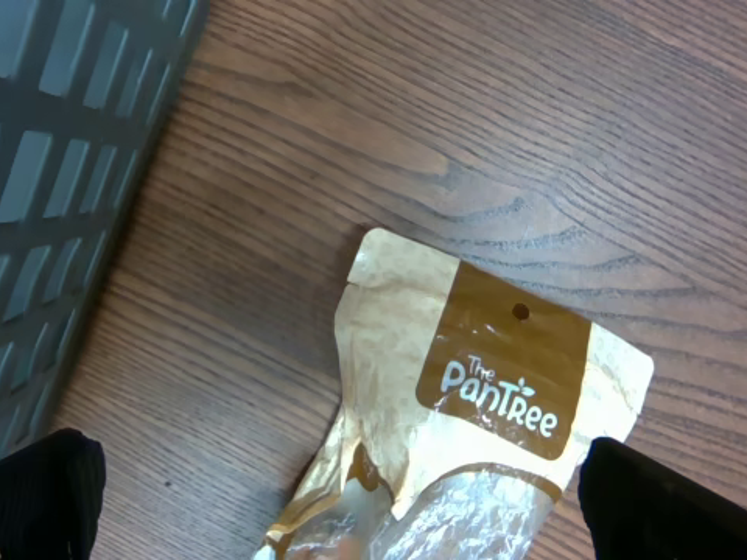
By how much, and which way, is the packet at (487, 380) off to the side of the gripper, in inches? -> Right: 2.5 in.
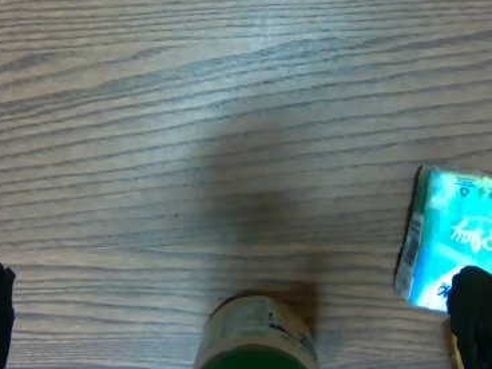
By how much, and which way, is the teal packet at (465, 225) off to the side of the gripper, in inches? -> Right: 4.5 in.
